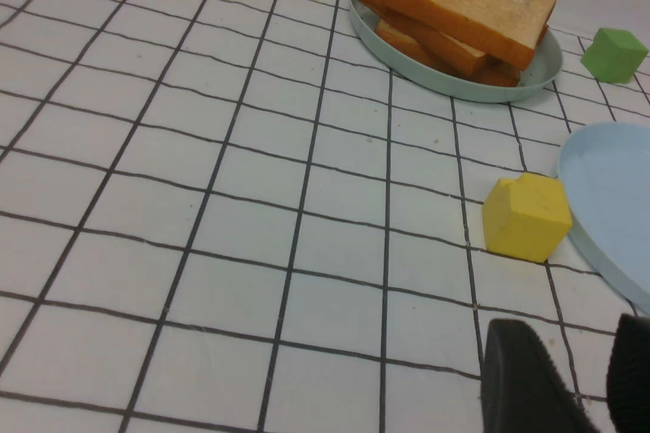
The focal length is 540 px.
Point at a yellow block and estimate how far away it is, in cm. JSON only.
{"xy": [525, 216], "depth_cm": 29.9}
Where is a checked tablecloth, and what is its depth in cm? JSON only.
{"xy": [214, 240], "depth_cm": 27.1}
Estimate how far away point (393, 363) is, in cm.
25.0
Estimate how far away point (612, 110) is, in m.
0.496
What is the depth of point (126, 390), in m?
0.209
